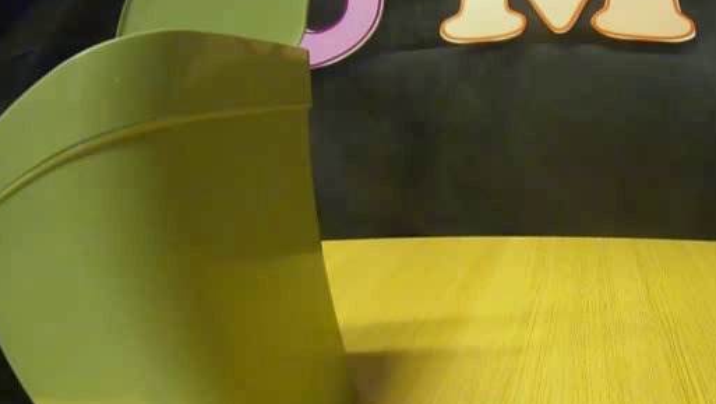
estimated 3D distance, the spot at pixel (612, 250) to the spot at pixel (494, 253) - 15.4 cm
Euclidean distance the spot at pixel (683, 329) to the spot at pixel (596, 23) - 46.9 cm
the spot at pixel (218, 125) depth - 18.5 cm
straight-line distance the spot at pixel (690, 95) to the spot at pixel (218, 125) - 58.0 cm
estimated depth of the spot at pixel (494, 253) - 55.5 cm
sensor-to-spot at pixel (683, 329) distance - 29.5 cm
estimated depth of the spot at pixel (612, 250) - 49.4 cm
